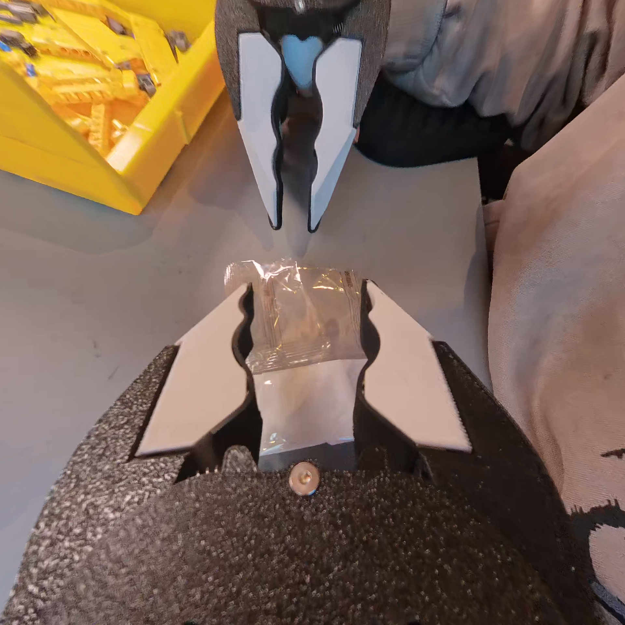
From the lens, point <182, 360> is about 85 millimetres away.
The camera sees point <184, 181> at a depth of 208 millimetres.
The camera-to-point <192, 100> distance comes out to 179 millimetres.
